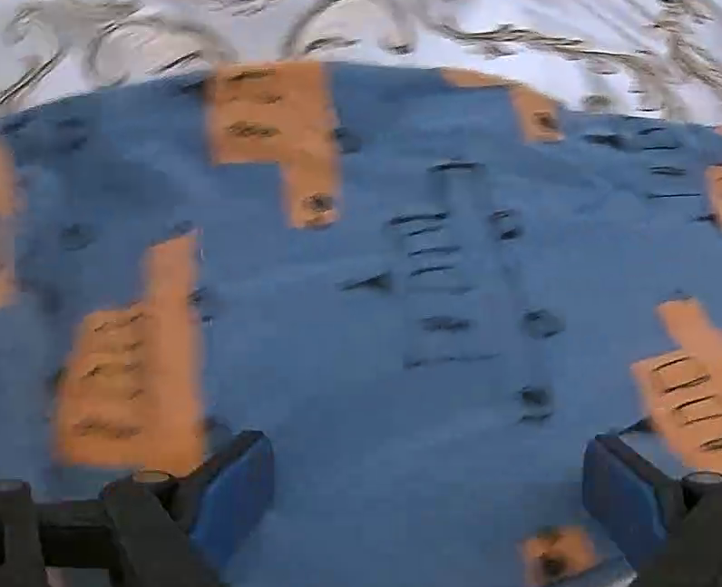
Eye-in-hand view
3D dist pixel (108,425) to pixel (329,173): 11.6 centimeters.
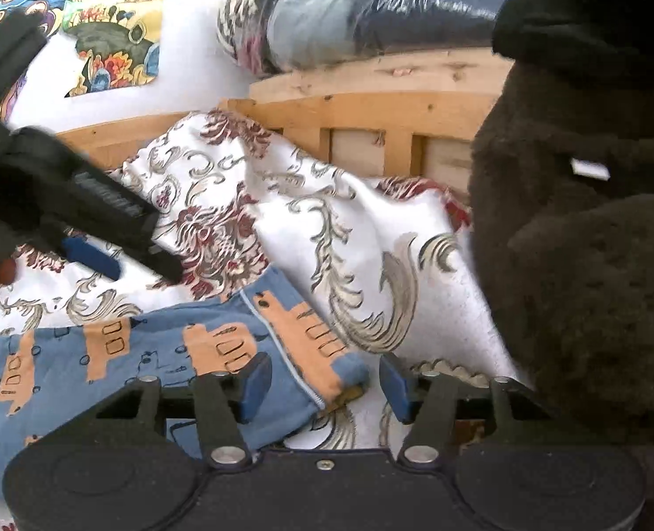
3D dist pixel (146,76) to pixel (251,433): 81.2 centimeters.
